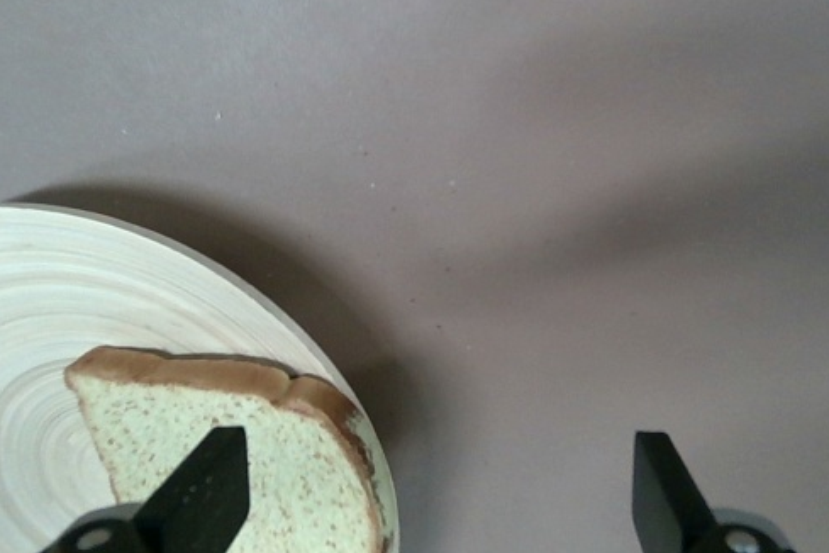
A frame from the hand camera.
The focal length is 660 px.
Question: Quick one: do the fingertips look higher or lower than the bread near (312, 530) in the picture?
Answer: higher

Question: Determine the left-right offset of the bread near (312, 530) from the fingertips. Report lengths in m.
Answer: left 0.065 m

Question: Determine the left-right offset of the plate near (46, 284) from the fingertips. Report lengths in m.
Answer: left 0.173 m

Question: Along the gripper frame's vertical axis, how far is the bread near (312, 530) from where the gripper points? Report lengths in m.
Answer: down 0.093 m

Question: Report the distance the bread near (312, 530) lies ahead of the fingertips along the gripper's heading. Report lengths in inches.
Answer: approx. 4.3 in

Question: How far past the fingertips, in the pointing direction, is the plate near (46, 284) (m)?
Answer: approx. 0.111 m

